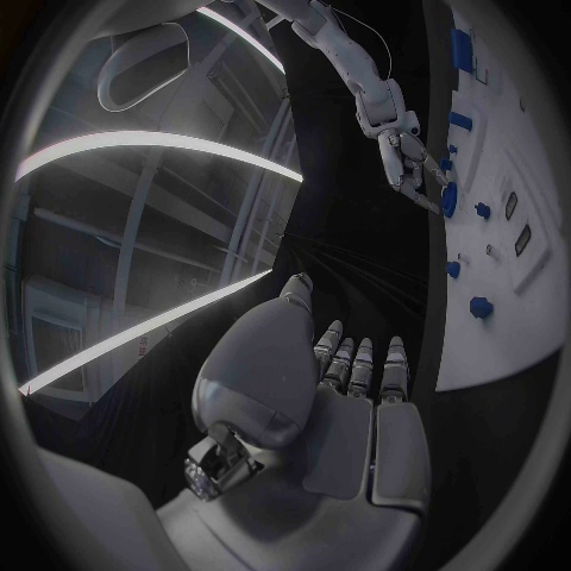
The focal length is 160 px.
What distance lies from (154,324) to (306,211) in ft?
5.298

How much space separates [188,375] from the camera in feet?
2.038

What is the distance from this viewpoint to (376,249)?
1.027 metres

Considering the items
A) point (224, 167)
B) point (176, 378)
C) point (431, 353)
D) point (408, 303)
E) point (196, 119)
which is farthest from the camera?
point (224, 167)

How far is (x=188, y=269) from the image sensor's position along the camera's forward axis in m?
2.053

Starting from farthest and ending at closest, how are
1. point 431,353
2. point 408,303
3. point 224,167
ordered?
point 224,167 → point 408,303 → point 431,353

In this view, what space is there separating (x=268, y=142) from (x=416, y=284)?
281.3 centimetres

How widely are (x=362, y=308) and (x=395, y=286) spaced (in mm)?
247

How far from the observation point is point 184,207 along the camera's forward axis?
5.756 ft

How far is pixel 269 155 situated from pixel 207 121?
3.835 feet

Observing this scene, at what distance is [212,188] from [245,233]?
0.764 m

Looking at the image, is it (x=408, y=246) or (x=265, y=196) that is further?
(x=265, y=196)

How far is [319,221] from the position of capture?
1369 millimetres

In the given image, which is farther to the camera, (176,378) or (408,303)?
(408,303)

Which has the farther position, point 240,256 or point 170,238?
point 240,256

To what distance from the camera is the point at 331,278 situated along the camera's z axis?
1.125m

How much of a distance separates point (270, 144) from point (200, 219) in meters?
1.628

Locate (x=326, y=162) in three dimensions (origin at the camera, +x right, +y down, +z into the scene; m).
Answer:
(0.356, -0.927, 1.332)

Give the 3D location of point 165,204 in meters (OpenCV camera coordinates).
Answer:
(-1.469, -0.796, 1.543)

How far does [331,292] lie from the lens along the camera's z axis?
1.081 meters

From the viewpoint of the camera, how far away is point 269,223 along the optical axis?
268.4 centimetres

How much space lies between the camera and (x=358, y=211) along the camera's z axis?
3.872ft

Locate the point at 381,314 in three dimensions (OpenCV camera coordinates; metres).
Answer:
(0.545, 0.131, 0.864)
